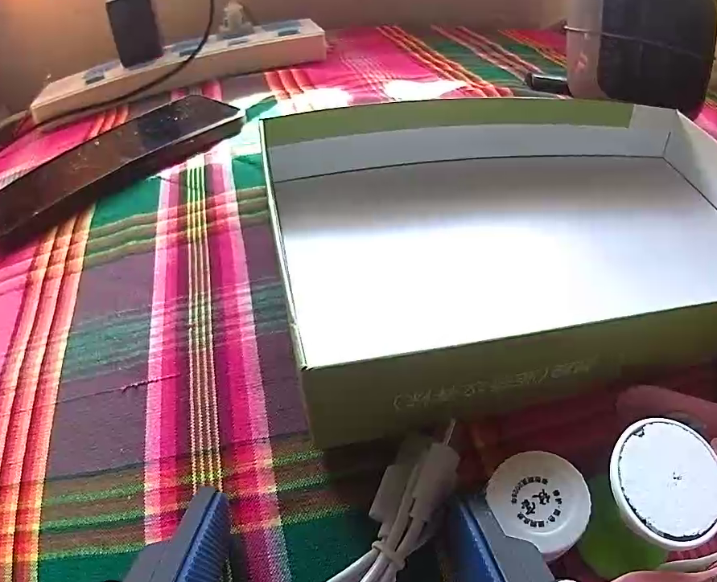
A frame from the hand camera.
The spot at (209,72) sits 14 inches from the camera.
The spot at (228,253) and the spot at (658,490) are 7 inches apart.
Seen from the camera, the spot at (31,468) lies at a depth of 5 inches.
